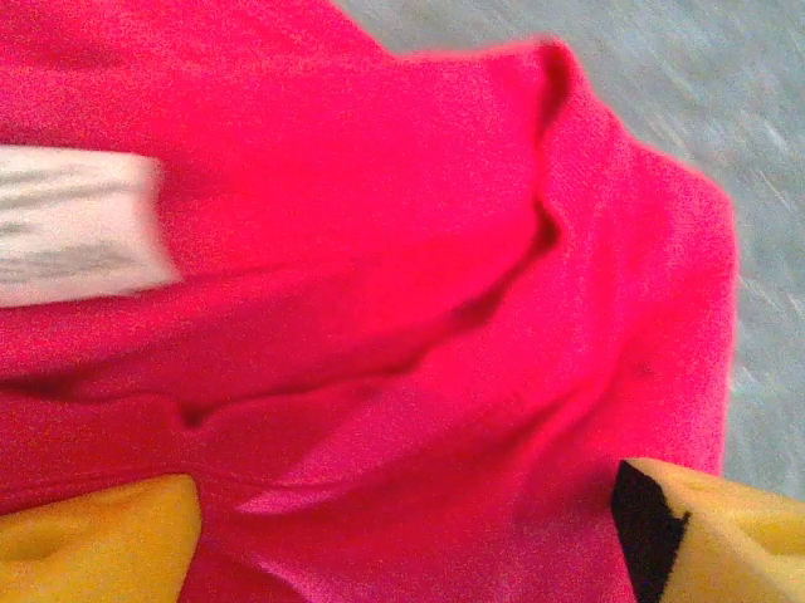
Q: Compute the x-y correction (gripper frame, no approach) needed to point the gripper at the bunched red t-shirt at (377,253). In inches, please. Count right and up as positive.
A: -0.2, 1.3
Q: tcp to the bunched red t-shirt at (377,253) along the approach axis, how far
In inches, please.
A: 1.3
